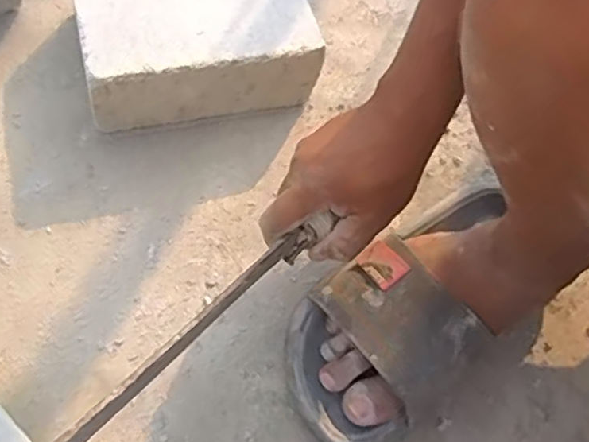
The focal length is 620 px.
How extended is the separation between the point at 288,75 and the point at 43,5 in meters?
0.274

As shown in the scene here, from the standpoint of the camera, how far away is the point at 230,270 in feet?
1.618

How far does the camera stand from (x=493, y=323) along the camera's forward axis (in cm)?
44.9

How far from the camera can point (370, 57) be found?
2.048ft

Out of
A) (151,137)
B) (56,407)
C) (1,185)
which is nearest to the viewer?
(56,407)

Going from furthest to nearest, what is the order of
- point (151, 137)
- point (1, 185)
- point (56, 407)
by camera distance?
1. point (151, 137)
2. point (1, 185)
3. point (56, 407)

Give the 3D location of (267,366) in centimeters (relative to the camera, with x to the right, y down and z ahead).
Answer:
(-2.3, 10.5, 46.7)

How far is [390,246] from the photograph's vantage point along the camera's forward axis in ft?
1.543

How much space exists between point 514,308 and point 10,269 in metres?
0.363

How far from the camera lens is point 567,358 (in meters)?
0.525

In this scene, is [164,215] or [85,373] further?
[164,215]

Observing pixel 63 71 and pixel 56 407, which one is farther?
pixel 63 71

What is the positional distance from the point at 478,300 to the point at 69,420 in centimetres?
28.6

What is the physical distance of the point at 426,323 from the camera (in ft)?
1.441

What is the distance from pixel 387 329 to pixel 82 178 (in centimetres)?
27.0

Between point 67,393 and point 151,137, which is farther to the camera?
point 151,137

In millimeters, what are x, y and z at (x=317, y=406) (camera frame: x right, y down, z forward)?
(12, 125, 443)

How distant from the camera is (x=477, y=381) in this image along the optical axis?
50.2 centimetres

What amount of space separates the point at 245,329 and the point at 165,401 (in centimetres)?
7.8

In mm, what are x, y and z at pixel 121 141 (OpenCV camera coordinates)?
(-155, -71, 529)

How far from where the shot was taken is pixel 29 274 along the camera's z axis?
45.7 centimetres

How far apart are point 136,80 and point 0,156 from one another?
5.57 inches

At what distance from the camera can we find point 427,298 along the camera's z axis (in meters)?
0.443
